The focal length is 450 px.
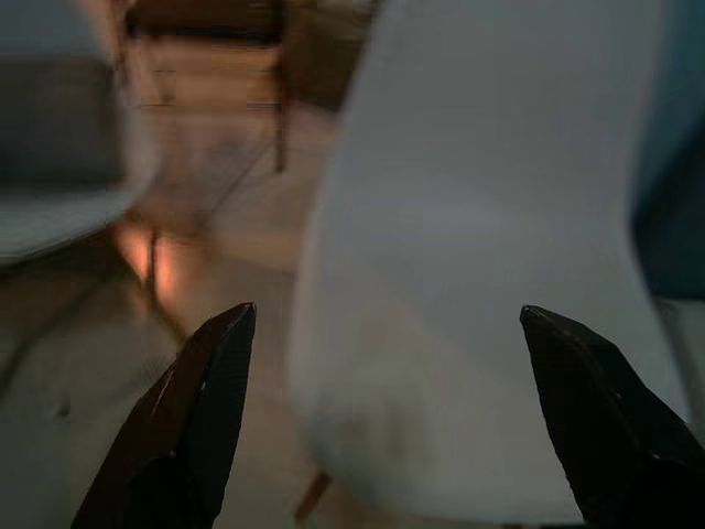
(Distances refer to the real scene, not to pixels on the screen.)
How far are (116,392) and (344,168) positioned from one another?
66.0 centimetres

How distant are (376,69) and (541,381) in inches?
19.33

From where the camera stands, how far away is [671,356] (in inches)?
20.65

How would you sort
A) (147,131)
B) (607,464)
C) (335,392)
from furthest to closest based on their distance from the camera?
1. (147,131)
2. (335,392)
3. (607,464)

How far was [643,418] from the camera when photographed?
0.07 metres

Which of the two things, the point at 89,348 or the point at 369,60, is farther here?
the point at 89,348

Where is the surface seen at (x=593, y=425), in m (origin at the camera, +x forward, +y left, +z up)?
(0.080, -0.044, -0.031)

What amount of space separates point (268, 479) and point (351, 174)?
1.897 feet

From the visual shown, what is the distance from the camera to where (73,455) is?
2.641 ft

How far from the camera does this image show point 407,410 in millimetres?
459

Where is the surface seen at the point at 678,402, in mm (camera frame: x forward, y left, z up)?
(487, -361, -162)

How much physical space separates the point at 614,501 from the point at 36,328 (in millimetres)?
1121

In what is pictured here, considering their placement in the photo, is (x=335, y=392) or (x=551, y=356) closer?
(x=551, y=356)

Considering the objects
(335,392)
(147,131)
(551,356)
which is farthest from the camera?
(147,131)

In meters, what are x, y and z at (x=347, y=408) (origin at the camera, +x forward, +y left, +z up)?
(0.451, 0.003, -0.155)

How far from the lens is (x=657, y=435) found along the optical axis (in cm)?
6.9

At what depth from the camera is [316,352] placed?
481 millimetres

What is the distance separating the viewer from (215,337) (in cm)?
9.0

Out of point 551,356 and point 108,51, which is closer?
point 551,356

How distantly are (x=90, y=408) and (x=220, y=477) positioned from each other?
936 millimetres

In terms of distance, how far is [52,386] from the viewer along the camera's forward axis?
2.836ft

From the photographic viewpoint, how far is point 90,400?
858 millimetres

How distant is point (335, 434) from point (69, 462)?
25.25 inches
